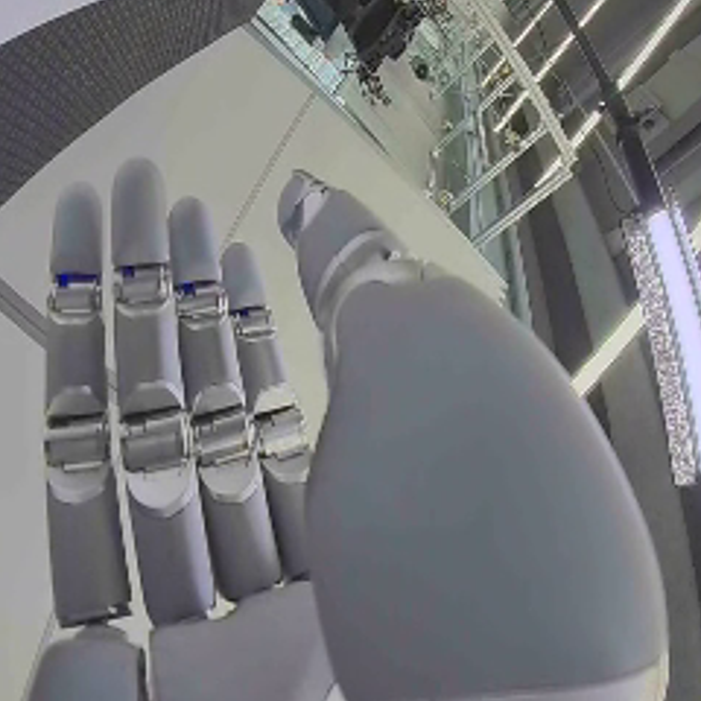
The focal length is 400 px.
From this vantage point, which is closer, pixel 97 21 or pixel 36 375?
pixel 97 21

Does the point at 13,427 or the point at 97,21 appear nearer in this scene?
the point at 97,21

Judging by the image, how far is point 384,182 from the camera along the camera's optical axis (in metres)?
1.442

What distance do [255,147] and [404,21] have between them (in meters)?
1.248

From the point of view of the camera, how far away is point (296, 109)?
132.4 cm

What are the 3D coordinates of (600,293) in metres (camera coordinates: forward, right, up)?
(2.575, 1.843, 0.333)

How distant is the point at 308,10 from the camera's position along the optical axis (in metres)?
1.794

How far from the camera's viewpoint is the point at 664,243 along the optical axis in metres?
0.543

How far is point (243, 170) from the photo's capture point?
1310 mm

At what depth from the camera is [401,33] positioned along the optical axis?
6.418ft

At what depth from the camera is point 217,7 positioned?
18.45 inches

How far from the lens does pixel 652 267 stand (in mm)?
555

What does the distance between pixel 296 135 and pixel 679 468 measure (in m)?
1.351

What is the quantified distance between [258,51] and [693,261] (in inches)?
53.60

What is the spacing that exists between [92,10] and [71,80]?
0.203 ft

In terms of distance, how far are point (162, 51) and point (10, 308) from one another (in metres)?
0.775

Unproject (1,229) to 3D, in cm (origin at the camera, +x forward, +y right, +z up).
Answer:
(77.7, -91.1, 25.1)

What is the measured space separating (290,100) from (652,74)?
365.1cm

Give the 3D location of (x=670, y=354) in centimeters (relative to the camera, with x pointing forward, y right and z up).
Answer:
(52.4, 52.3, -0.7)

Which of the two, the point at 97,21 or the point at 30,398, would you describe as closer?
the point at 97,21

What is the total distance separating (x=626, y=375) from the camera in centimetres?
241.5
